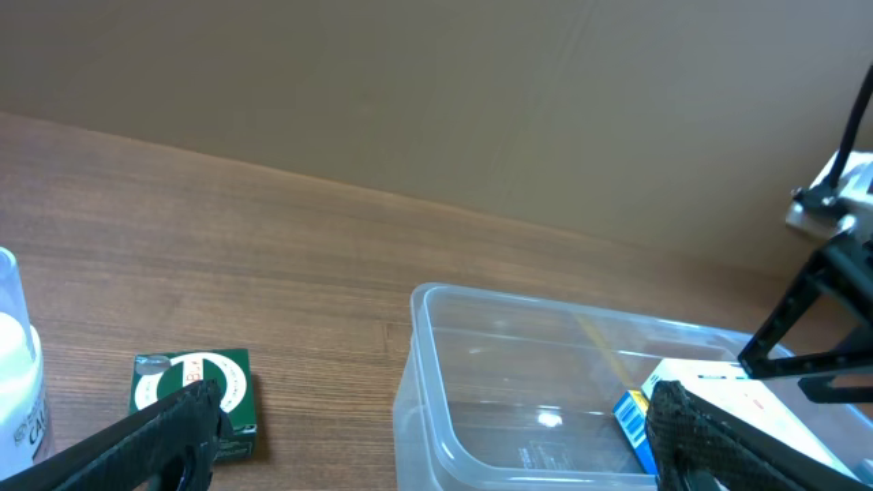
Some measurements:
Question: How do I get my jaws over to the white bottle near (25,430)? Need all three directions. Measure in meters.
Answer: Roughly 0.144 m to the left, 0.054 m down and 0.039 m forward.

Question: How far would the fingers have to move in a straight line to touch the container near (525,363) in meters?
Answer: The gap is 0.249 m.

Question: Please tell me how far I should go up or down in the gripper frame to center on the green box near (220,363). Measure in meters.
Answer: For the arm to point straight at the green box near (220,363), its up/down shift in the gripper's frame is 0.109 m down.

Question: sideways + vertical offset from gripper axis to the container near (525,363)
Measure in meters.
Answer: Aligning the claw with the container near (525,363) in the end effector's frame takes 0.066 m to the right and 0.151 m down.

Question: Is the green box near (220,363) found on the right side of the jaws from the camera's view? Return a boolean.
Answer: false

